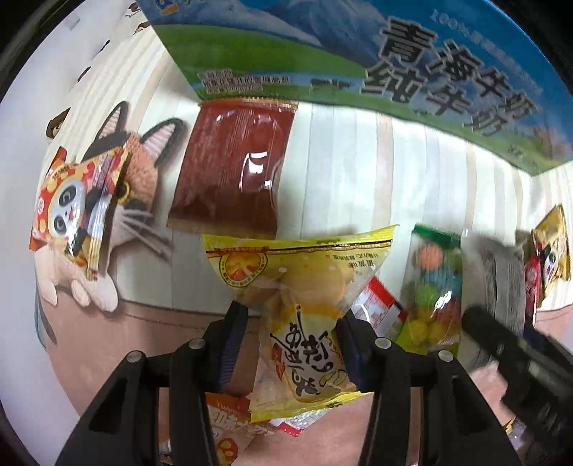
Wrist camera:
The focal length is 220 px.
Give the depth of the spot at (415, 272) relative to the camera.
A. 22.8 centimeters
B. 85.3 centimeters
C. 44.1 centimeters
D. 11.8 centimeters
D. 11.8 centimeters
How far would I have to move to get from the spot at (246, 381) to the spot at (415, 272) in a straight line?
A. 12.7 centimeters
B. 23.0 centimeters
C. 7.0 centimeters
A. 12.7 centimeters
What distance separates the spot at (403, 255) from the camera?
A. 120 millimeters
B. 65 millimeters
A. 120 millimeters
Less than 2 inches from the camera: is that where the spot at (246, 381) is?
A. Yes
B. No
B. No
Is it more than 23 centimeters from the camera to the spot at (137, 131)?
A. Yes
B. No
B. No
